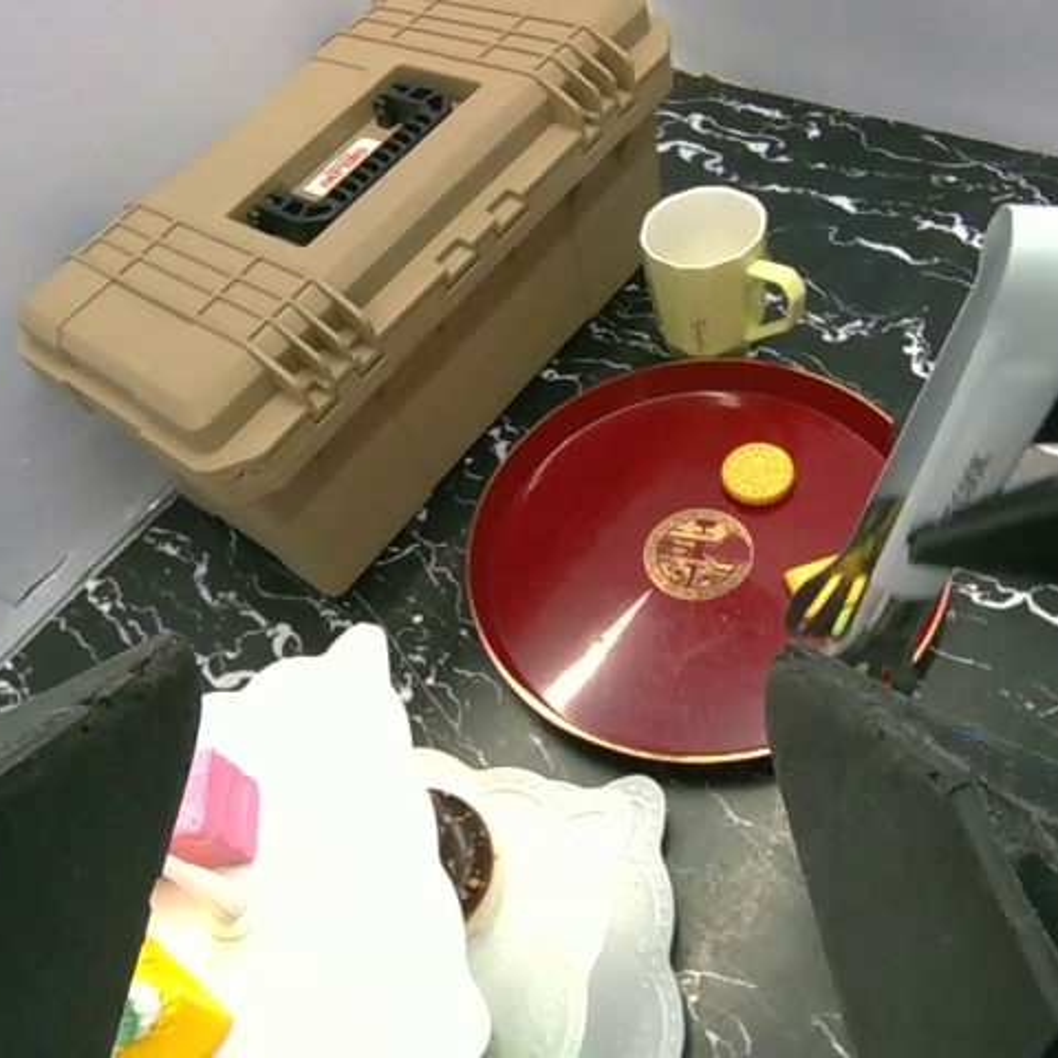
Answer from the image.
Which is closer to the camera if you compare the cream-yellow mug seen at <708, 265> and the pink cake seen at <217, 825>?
pink cake
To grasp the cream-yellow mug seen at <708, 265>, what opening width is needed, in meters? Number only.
0.077
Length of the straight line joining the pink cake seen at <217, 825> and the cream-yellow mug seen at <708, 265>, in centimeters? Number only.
46.9
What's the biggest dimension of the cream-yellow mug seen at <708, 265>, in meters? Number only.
0.114
